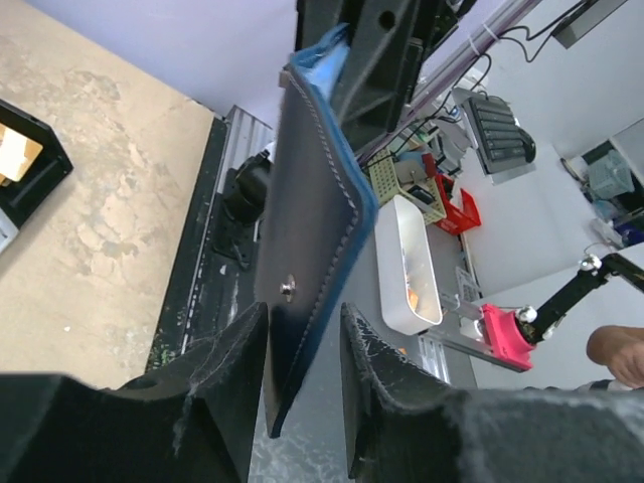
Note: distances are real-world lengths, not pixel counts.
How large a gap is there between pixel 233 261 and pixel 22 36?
1.593 feet

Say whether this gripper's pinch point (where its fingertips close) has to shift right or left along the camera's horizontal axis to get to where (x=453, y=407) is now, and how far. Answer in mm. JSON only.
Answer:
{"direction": "right", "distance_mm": 20}

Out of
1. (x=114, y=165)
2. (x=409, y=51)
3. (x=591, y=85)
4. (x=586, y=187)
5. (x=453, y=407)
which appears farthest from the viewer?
(x=586, y=187)

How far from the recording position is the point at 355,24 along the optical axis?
173mm

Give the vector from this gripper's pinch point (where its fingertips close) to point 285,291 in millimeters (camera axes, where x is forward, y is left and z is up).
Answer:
(-29, 5, 11)

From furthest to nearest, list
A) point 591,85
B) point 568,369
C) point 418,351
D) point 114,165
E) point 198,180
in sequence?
point 591,85, point 568,369, point 418,351, point 198,180, point 114,165

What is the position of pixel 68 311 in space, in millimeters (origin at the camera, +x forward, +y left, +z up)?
(462, 308, -79)

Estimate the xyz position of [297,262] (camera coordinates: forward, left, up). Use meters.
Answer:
(0.111, 0.008, -0.005)

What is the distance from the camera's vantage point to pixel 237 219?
0.683 meters

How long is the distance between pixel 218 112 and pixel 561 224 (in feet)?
8.510

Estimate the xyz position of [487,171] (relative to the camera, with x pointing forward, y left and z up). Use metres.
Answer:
(0.713, -0.294, 0.134)

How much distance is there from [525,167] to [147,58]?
2.895ft

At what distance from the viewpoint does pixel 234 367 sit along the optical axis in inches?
3.46

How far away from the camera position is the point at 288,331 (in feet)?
0.374

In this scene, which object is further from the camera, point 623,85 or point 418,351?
point 623,85

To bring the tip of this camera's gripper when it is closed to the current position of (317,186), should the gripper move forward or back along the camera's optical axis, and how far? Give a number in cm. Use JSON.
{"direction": "back", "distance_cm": 5.0}

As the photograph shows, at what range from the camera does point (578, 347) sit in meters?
2.103

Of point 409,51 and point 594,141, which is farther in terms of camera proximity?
point 594,141

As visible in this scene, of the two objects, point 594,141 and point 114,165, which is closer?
point 114,165

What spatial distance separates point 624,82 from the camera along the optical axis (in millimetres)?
2464

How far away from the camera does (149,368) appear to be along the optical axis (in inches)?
19.28

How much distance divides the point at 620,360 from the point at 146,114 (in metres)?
0.998

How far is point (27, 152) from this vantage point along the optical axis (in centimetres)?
47.9

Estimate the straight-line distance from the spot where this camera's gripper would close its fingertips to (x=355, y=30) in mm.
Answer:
124

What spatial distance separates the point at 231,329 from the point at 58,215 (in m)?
0.520

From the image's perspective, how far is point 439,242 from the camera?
302.9 cm

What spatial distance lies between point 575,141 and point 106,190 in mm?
3202
